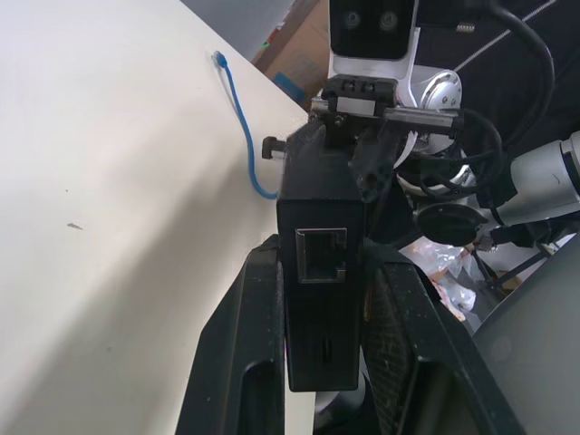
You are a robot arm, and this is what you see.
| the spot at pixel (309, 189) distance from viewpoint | 88 millimetres |
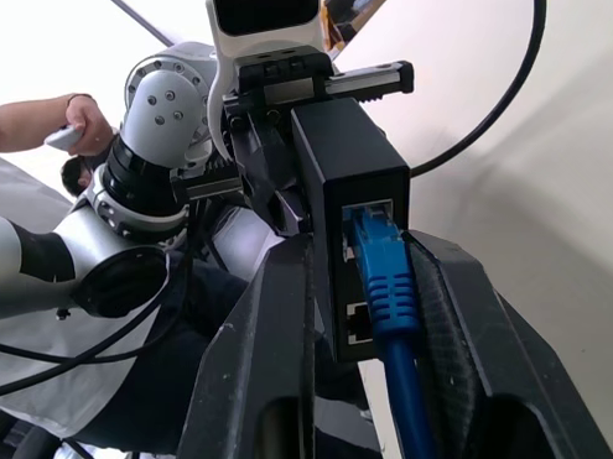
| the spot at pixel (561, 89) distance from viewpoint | 263 millimetres |
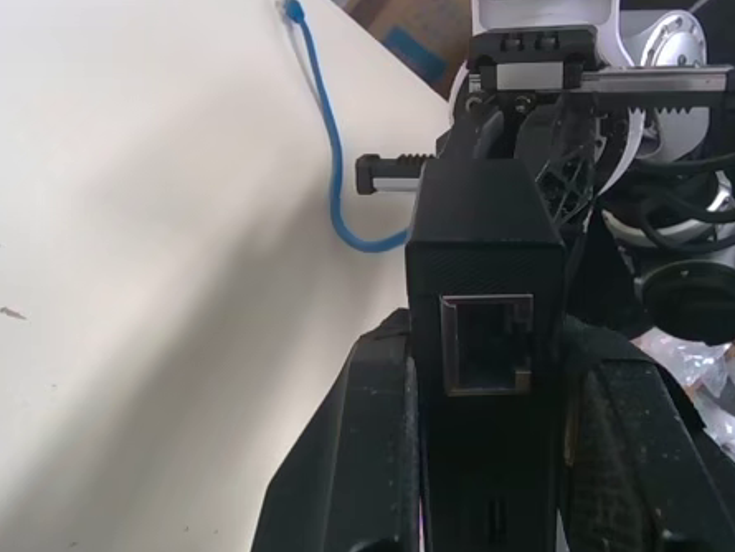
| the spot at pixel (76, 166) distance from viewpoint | 281 millimetres |
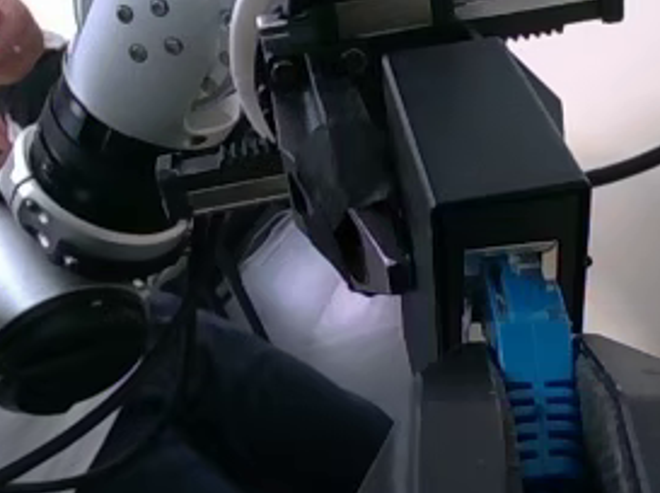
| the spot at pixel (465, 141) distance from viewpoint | 132 millimetres |
